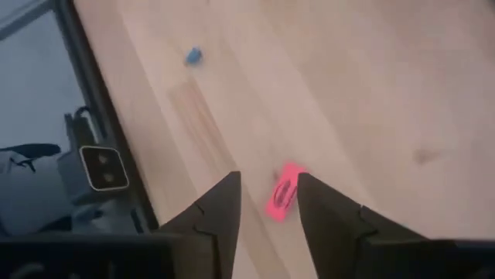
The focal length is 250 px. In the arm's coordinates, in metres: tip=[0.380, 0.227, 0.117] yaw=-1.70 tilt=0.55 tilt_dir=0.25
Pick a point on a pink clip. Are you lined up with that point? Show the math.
Pink clip: at (282, 191)
Spot straight below the gripper: (288, 179)
Gap right in the picture: about -0.005 m
Gap up in the picture: about -0.010 m
Picture right, in the arm's axes = (cos(yaw), sin(yaw)) = (cos(-1.70), sin(-1.70)) = (-0.129, -0.992)
Picture up, in the arm's axes = (-sin(yaw), cos(yaw)) = (0.992, -0.129)
Move = gap right * picture right + gap up * picture up = -0.005 * (-0.129, -0.992) + (-0.010) * (0.992, -0.129) = (-0.009, 0.006) m
Target = tip + move = (0.380, 0.227) + (-0.009, 0.006) = (0.371, 0.233) m
Length of the move = sqrt((-0.009)^2 + 0.006^2) = 0.011 m
Lined up (within 0.02 m)? 0.011 < 0.02, so yes
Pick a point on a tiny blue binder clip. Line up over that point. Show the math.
Tiny blue binder clip: at (193, 55)
Spot straight below the gripper: (288, 179)
Gap right in the picture: about -0.092 m
Gap up in the picture: about 0.125 m
Picture right, in the arm's axes = (cos(yaw), sin(yaw)) = (cos(-1.70), sin(-1.70)) = (-0.129, -0.992)
Picture up, in the arm's axes = (-sin(yaw), cos(yaw)) = (0.992, -0.129)
Move = gap right * picture right + gap up * picture up = -0.092 * (-0.129, -0.992) + 0.125 * (0.992, -0.129) = (0.136, 0.075) m
Target = tip + move = (0.380, 0.227) + (0.136, 0.075) = (0.516, 0.302) m
Length of the move = sqrt(0.136^2 + 0.075^2) = 0.155 m
Lined up already (within 0.02 m)? 0.155 >= 0.02, so no
